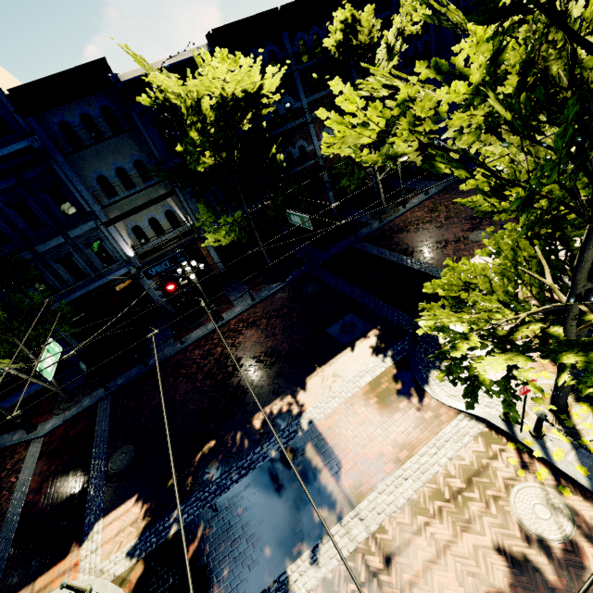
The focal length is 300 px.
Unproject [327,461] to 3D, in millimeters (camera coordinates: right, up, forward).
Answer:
(864, -4602, 8250)

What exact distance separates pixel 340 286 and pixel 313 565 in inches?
417

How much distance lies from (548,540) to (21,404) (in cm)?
2240

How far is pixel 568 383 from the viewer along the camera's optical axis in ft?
15.6

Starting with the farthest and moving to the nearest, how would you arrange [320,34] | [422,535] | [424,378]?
[320,34], [424,378], [422,535]

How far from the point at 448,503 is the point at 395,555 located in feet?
5.29

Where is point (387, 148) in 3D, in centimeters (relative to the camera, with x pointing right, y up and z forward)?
(532, 862, 1730)

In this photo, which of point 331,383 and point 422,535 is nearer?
point 422,535

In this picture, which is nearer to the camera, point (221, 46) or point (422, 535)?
point (422, 535)

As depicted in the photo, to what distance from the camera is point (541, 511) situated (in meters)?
6.02

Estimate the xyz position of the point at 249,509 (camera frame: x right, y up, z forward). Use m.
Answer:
(-1.26, -5.72, 7.97)

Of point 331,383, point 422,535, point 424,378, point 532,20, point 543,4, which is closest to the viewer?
point 543,4

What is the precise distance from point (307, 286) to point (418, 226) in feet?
24.0

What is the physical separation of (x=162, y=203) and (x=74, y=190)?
3.97m

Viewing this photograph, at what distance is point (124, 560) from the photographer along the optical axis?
8039mm

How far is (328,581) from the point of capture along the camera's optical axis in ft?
20.7

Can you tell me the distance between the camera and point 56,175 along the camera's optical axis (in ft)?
46.6

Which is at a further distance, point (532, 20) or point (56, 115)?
point (56, 115)

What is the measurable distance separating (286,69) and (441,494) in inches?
816

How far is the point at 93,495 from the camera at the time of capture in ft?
32.9

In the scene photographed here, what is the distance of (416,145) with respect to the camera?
11.0 ft

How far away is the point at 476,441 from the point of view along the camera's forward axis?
24.3ft

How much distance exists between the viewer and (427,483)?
707cm
